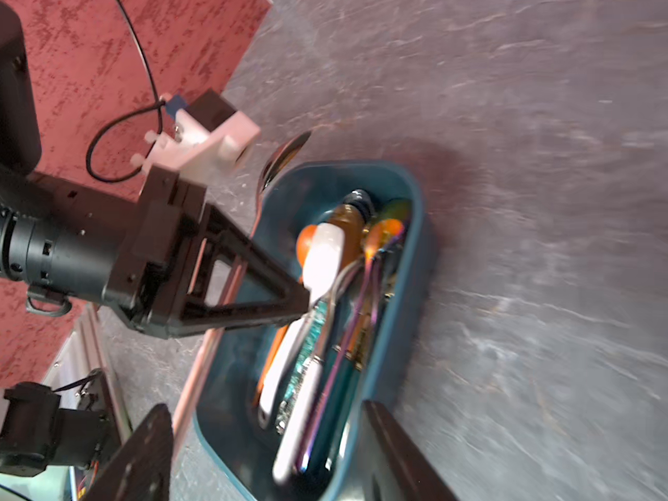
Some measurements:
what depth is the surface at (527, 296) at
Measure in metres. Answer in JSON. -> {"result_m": 0.263}
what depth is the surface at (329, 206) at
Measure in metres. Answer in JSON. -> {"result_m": 0.370}
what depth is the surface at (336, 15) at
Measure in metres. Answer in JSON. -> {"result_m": 0.514}
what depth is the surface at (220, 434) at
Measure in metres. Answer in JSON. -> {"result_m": 0.291}
